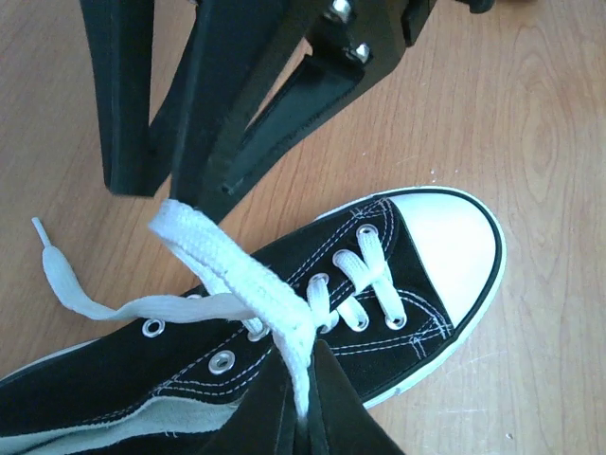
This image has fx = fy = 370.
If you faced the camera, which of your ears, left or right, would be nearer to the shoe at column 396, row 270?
Left.
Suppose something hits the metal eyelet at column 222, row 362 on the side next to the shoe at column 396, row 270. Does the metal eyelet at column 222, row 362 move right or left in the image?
Left.
